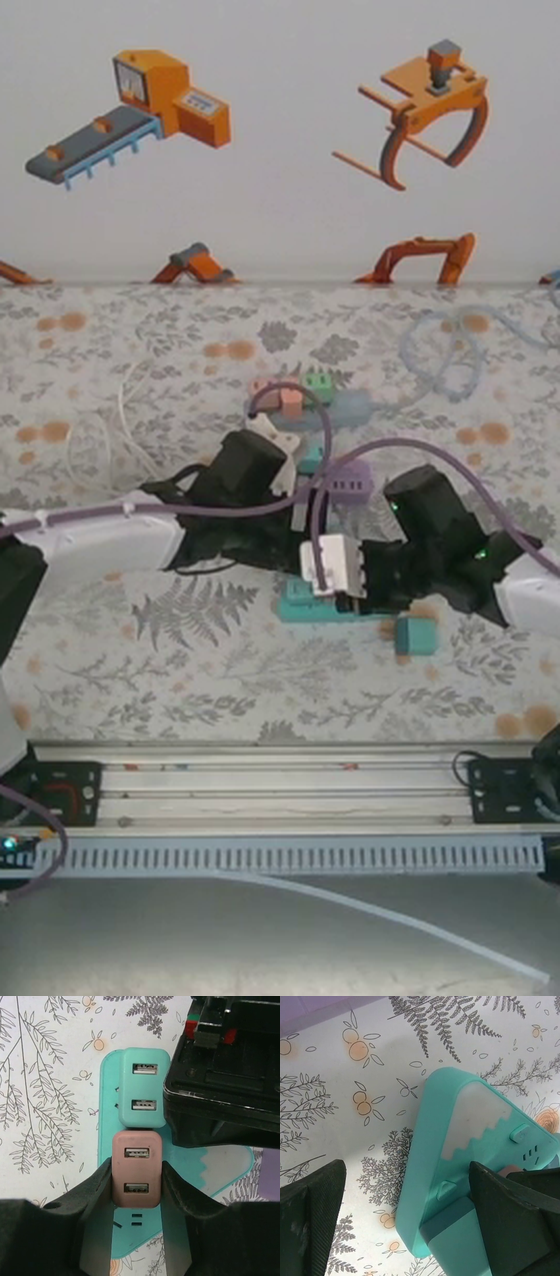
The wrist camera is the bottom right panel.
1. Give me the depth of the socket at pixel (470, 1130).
14.0 centimetres
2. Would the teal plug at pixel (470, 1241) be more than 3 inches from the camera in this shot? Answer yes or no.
yes
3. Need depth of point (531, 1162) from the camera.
18.9 centimetres
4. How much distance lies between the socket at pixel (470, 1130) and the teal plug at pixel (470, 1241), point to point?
6.5 centimetres
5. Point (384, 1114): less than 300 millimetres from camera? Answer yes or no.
yes
